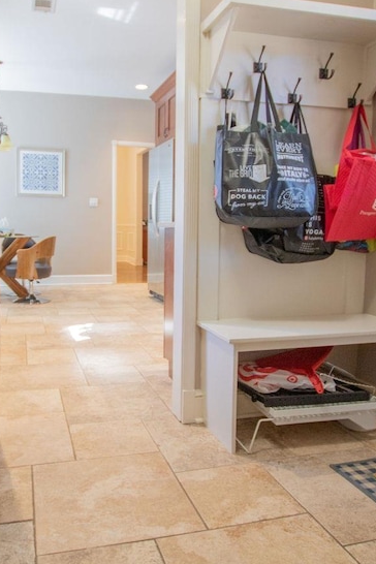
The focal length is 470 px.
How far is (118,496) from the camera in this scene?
1.60 metres

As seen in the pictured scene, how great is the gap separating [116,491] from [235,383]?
2.03ft

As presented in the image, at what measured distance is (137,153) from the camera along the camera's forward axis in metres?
8.90

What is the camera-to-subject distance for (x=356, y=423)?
2235 millimetres

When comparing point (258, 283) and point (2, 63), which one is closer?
point (258, 283)

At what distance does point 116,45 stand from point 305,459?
4.36 m

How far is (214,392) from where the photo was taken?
2.11 meters

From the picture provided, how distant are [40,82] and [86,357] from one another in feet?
14.1

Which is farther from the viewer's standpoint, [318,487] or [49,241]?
[49,241]

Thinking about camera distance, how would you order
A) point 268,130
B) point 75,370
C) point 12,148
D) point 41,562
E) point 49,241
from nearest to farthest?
point 41,562, point 268,130, point 75,370, point 49,241, point 12,148

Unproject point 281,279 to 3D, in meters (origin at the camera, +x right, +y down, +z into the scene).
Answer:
(0.44, -0.01, 2.32)

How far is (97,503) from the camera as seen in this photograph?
5.10ft

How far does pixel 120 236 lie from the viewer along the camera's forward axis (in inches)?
371

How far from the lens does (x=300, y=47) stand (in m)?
2.19

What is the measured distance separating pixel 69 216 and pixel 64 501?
17.7 feet

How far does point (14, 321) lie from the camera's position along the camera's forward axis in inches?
164

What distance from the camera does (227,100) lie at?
2087 millimetres

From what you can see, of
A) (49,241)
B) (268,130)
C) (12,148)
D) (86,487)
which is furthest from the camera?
(12,148)

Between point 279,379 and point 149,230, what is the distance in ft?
12.9

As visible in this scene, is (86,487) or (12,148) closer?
(86,487)

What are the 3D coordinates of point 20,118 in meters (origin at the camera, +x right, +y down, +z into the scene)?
(-2.31, -2.25, 6.24)

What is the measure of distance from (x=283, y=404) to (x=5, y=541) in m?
1.15

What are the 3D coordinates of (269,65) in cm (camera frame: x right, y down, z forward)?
(35, -96, 214)
